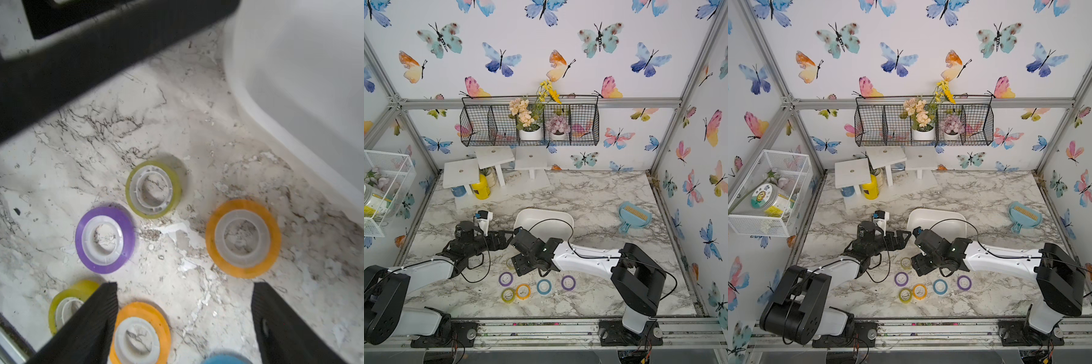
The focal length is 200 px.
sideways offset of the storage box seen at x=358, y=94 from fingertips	5 inches to the right.
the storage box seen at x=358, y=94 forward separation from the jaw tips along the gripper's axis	4 inches.
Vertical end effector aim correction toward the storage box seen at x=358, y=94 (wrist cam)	Up.
